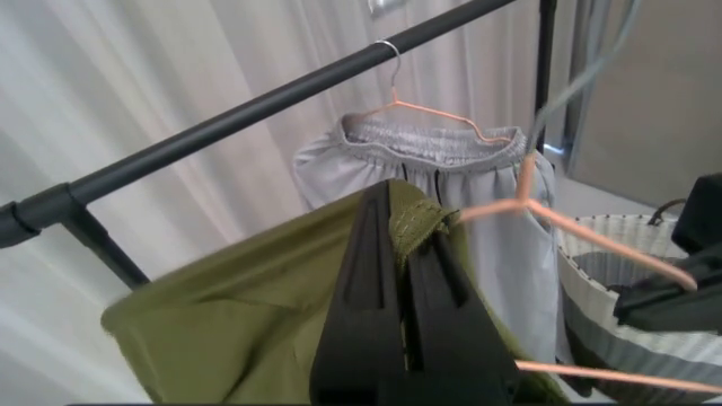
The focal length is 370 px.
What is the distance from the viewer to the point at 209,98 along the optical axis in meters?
0.995

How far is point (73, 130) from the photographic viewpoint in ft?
2.829

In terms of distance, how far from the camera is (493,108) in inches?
60.23

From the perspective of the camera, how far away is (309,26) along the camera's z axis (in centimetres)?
104.5

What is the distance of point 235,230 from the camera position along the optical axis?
1.233m

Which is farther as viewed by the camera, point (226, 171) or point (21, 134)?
point (226, 171)

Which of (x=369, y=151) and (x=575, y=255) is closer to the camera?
(x=369, y=151)

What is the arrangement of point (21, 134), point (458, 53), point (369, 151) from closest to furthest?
point (369, 151) → point (21, 134) → point (458, 53)

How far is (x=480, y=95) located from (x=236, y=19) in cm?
95.6

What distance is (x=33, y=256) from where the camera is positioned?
0.912 meters

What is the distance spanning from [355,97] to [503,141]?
800 mm

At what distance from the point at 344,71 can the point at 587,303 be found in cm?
75.4

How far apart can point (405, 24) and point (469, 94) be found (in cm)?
40.5

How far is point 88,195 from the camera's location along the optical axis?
354 millimetres

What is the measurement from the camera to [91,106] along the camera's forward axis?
86.1cm

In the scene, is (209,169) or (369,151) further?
(209,169)

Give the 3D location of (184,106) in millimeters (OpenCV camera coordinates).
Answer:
(-454, -260, 970)

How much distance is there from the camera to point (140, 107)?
91.7 centimetres

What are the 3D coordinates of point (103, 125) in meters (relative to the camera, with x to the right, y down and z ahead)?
(-0.617, -0.193, 0.891)

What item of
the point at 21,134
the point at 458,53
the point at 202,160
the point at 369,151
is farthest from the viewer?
the point at 458,53

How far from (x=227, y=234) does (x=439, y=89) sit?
2.981ft

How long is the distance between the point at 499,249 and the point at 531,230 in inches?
3.10

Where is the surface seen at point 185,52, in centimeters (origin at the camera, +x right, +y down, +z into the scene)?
(-42.6, -38.1, 91.5)
